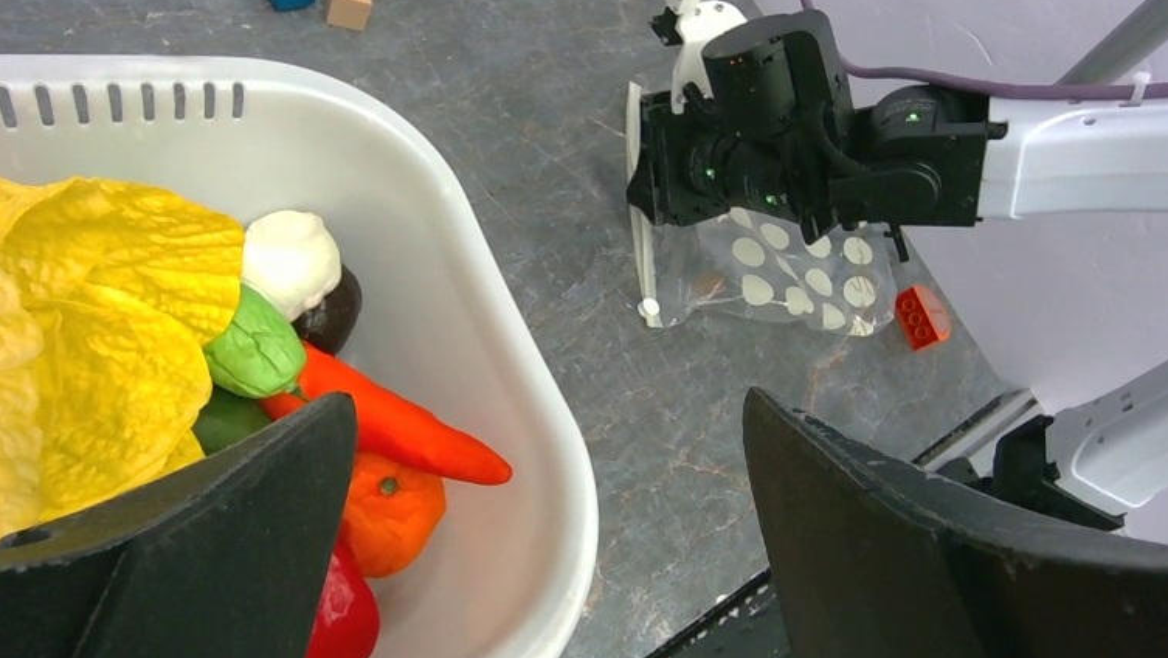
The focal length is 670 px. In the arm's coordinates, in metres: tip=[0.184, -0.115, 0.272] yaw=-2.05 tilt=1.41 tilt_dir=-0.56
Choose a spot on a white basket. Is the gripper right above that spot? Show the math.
White basket: pixel (414, 205)
Going straight down, the gripper lands at: (329, 571)
Offset right in the picture ≈ -0.004 m
Offset up in the picture ≈ 0.156 m
Picture right, in the arm's axes = (cos(yaw), sin(yaw)) = (cos(-2.05), sin(-2.05)) = (-0.461, -0.887)
Picture up, in the arm's axes = (-sin(yaw), cos(yaw)) = (0.887, -0.461)
Move = offset right × picture right + offset up × picture up = -0.004 × (-0.461, -0.887) + 0.156 × (0.887, -0.461) = (0.140, -0.068) m
Goal = tip + move = (0.184, -0.115) + (0.140, -0.068) = (0.324, -0.183) m
Length of the move = √(0.140² + (-0.068)²) = 0.156 m
Lined up (within 0.02 m)? 0.156 ≥ 0.02, so no
